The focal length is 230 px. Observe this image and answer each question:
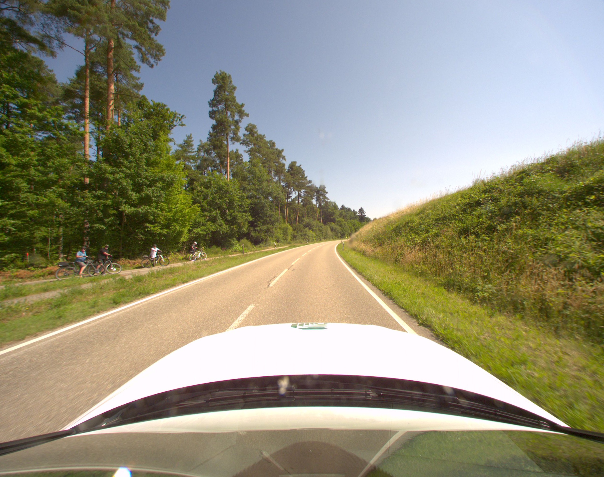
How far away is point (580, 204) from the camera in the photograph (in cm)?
632

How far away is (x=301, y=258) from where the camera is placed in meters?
16.7

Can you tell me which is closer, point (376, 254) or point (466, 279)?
point (466, 279)

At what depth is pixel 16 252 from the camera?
12388 millimetres

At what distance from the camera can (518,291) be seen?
4.70 metres

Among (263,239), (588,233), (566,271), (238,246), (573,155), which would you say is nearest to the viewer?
(566,271)

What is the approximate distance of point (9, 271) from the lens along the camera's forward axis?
12354mm

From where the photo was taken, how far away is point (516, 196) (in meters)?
8.24

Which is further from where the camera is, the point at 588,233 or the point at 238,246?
the point at 238,246

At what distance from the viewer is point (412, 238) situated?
513 inches

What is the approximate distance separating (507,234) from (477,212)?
3679 mm

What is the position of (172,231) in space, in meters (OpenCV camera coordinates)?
(-11.84, -0.53, 20.05)

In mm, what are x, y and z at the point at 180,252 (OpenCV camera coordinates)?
(-12976, 1590, 23339)

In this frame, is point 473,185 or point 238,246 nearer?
point 473,185

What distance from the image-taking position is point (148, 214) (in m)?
16.7

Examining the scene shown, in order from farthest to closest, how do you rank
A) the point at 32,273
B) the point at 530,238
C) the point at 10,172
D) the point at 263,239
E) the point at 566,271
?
the point at 263,239 → the point at 32,273 → the point at 10,172 → the point at 530,238 → the point at 566,271

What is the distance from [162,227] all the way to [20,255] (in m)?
7.95

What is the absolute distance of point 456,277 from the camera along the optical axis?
6718mm

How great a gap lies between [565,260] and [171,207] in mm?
27406

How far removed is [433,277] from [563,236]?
10.7 ft

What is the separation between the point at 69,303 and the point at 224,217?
80.6 ft

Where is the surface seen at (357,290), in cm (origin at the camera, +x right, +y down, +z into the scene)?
(145, 149, 645)

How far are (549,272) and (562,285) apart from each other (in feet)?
1.03
